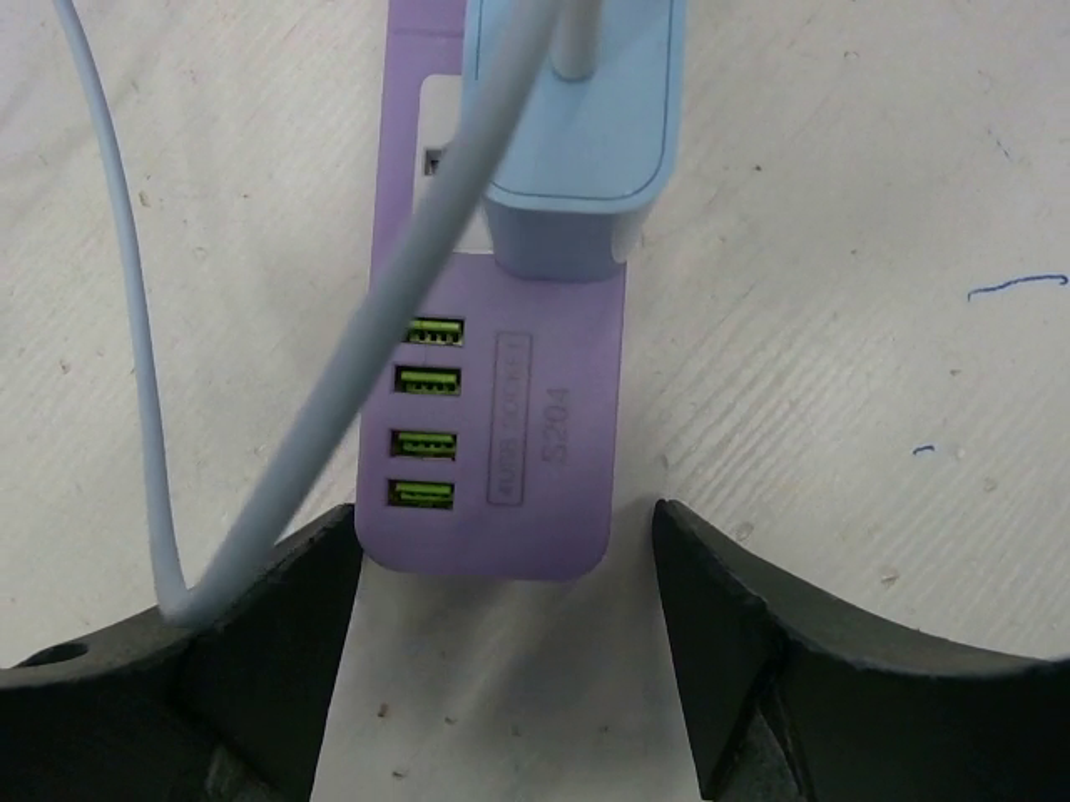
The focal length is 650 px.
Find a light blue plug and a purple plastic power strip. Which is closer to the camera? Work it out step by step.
Light blue plug: pixel (585, 171), depth ≈ 8.1 cm
Purple plastic power strip: pixel (532, 413), depth ≈ 12.1 cm
Compare the depths: 8.1 < 12.1
Answer: light blue plug
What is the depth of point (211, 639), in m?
0.079
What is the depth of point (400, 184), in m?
0.123
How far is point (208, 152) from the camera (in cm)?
15.4
